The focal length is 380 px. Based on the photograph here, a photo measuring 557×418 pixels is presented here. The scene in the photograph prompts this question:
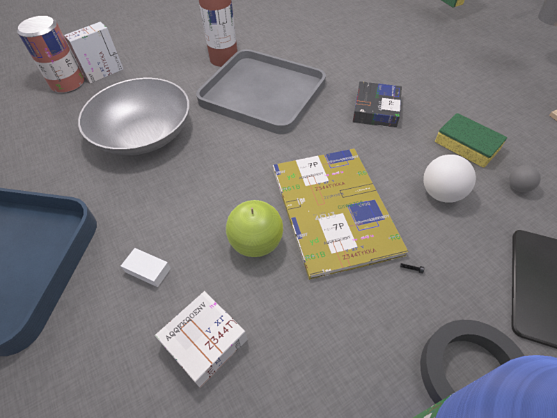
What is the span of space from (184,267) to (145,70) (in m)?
0.479

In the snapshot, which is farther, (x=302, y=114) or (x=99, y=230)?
(x=302, y=114)

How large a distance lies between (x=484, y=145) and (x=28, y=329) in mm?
674

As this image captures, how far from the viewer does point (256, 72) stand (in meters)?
0.768

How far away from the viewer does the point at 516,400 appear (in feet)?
0.604

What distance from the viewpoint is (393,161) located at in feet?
2.032

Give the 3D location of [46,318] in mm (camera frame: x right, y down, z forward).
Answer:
(-286, 136, 472)

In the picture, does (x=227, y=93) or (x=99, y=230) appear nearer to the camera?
(x=99, y=230)

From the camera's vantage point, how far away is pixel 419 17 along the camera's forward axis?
885 millimetres

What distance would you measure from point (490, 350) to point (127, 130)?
2.088 ft

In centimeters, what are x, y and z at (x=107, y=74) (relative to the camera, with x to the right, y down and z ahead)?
(-34.7, -27.2, 77.5)

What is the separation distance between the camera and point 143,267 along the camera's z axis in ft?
1.625

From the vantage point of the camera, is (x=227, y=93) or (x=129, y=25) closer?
(x=227, y=93)

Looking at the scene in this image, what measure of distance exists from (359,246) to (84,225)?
37.6cm

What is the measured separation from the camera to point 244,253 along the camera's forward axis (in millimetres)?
489

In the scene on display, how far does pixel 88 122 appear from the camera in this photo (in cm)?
64.2

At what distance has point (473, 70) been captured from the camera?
0.759 metres
